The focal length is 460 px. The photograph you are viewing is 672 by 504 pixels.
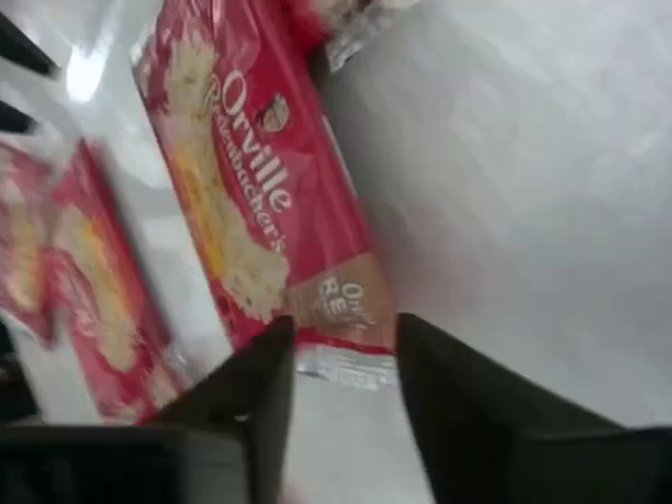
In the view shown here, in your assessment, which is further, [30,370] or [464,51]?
[30,370]

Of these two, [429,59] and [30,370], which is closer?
[429,59]

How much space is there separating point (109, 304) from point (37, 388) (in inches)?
9.43

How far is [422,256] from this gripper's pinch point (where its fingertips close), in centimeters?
4.6

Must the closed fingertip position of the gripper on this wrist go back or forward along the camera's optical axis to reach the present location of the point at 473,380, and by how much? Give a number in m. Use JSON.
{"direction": "back", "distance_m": 0.037}

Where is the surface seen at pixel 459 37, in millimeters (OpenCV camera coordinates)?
(33, -58, 126)

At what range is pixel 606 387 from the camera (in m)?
0.117

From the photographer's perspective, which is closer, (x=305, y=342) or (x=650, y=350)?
(x=650, y=350)

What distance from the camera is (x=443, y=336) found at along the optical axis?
0.092m

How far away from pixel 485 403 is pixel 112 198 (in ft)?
0.854

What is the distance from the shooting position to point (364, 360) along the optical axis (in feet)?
0.433

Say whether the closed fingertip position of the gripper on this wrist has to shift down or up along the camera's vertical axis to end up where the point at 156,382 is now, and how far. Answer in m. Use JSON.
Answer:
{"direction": "down", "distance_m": 0.053}

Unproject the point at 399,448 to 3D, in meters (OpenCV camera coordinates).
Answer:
(0.022, 0.069, 0.160)

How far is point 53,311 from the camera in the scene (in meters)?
0.350

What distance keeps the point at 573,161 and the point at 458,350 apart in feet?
0.199

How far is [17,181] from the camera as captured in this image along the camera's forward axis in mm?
331

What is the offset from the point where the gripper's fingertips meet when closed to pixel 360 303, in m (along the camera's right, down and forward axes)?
(0.005, -0.005, 0.017)

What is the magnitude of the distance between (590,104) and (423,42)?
0.158ft

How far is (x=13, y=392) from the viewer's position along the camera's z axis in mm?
1941

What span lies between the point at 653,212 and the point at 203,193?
0.139 m

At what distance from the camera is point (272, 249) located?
0.484 ft

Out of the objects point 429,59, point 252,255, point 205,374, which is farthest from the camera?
point 205,374

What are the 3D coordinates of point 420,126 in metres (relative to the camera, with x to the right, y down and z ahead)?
(0.025, -0.037, 0.137)

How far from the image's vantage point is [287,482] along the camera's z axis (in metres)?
0.201

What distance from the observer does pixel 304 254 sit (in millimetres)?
137

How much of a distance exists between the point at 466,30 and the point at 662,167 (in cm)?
5.8

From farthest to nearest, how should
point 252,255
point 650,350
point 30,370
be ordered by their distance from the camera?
1. point 30,370
2. point 252,255
3. point 650,350
